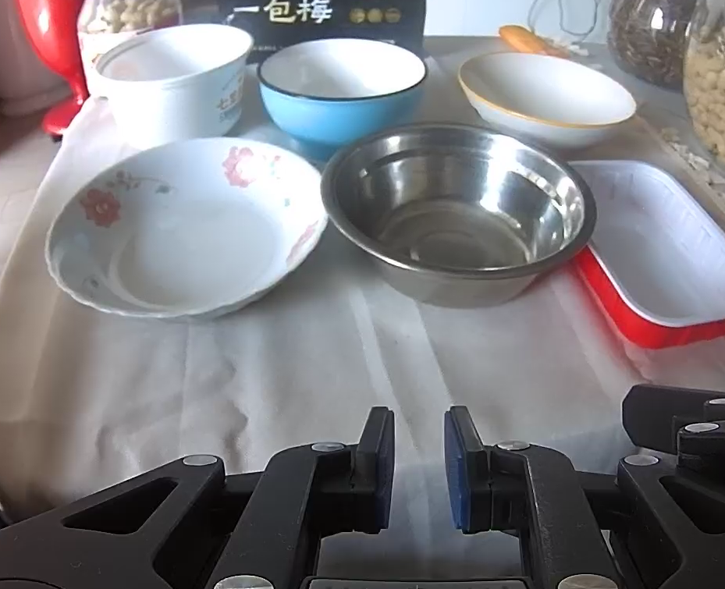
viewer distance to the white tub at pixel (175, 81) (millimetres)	428
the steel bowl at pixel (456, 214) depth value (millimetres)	426
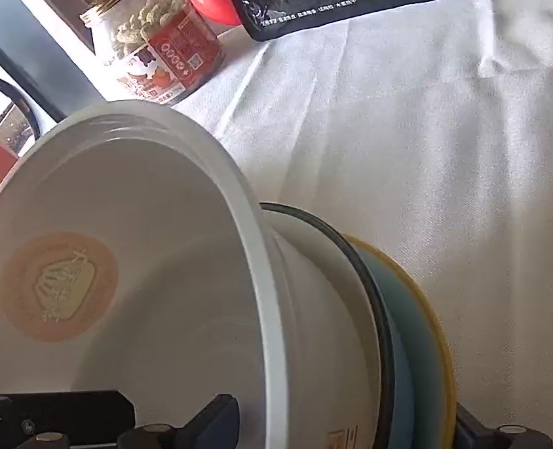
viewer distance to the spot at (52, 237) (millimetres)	144
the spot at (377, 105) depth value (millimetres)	329
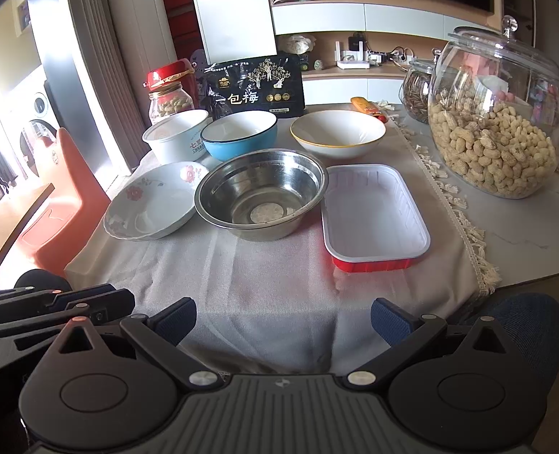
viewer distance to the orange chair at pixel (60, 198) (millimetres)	749
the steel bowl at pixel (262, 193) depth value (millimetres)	409
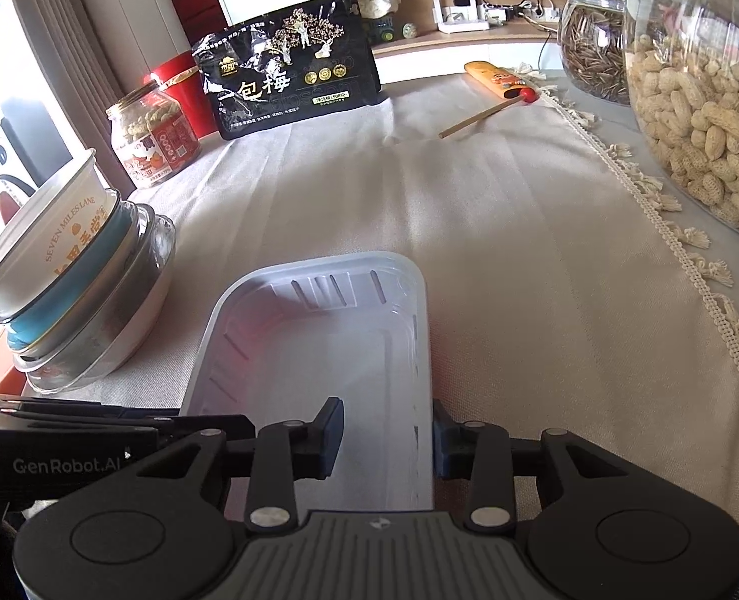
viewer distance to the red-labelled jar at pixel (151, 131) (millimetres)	414
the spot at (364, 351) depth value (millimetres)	178
